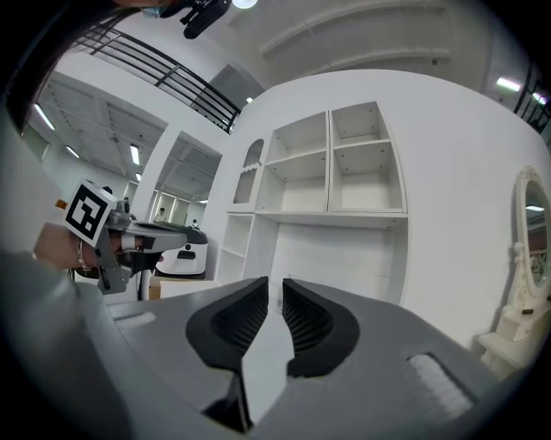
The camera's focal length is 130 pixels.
<question>Guess how far the spot at (232, 116) is from the lens. Measure in m.</question>
<answer>2.18 m</answer>
<question>depth from camera for the spot at (377, 133)
Measure in m.</question>
<answer>0.60 m</answer>
<question>Compute the depth of the spot at (345, 160) in camera coordinates. Measure in m.</question>
<answer>0.57 m</answer>
